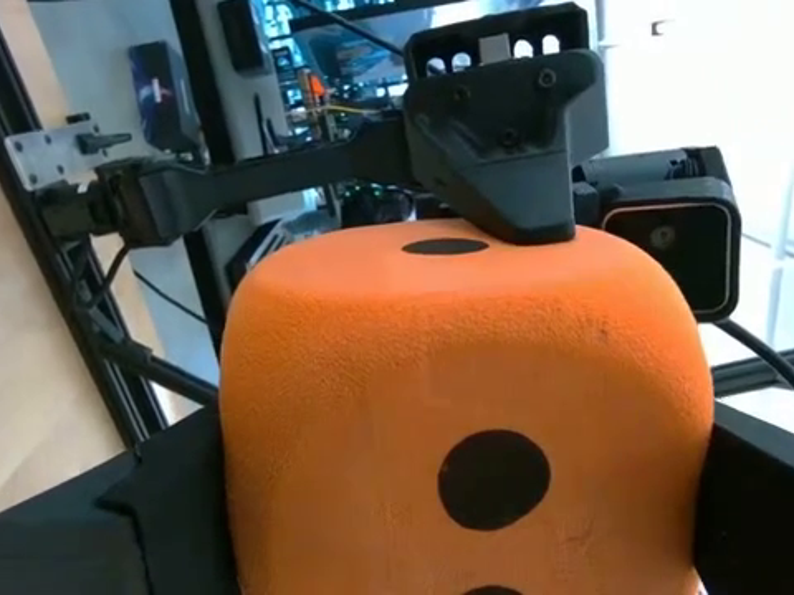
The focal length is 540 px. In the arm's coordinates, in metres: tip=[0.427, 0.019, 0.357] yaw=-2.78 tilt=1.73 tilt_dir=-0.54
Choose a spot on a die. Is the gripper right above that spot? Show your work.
Die: at (462, 415)
Spot straight below the gripper: left of the picture
Offset right in the picture ≈ 0.008 m
Offset up in the picture ≈ -0.035 m
Picture right, in the arm's axes = (cos(yaw), sin(yaw)) = (cos(-2.78), sin(-2.78)) = (-0.935, -0.354)
Picture up, in the arm's axes = (-sin(yaw), cos(yaw)) = (0.354, -0.935)
Move = offset right × picture right + offset up × picture up = 0.008 × (-0.935, -0.354) + (-0.035) × (0.354, -0.935) = (-0.020, 0.030) m
New position = tip + move = (0.427, 0.019) + (-0.020, 0.030) = (0.407, 0.049) m
Distance to move = √((-0.020)² + 0.030²) = 0.036 m
Lined up (within 0.02 m)? 0.036 ≥ 0.02, so no
